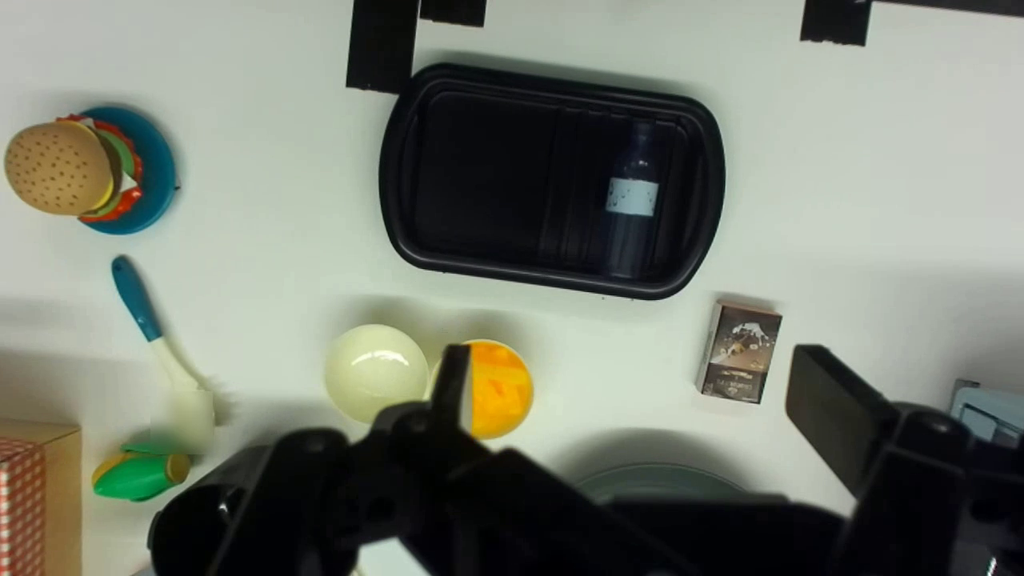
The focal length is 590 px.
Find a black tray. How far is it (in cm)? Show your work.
Pixel: (480, 180)
Endpoints: (380, 158), (721, 206)
Size in the image = √((721 - 380)² + (206 - 158)²) = 344 px
Physical size ≈ 26.0 cm
Distance = focal length × physical size / size in the image = 590 × 26.0 / 344 = 44.6 cm
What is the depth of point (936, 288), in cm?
47.7
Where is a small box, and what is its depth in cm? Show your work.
Pixel: (740, 353)
Endpoints: (728, 399), (749, 307)
Size in the image = √((749 - 728)² + (399 - 307)²) = 94 px
Physical size ≈ 7.8 cm
Distance = focal length × physical size / size in the image = 590 × 7.8 / 94 = 49.0 cm
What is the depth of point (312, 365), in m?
0.50
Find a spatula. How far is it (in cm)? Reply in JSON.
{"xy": [161, 345], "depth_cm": 49.7}
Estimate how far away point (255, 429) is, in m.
0.51
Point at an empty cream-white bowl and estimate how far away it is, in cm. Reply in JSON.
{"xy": [376, 371], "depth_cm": 48.4}
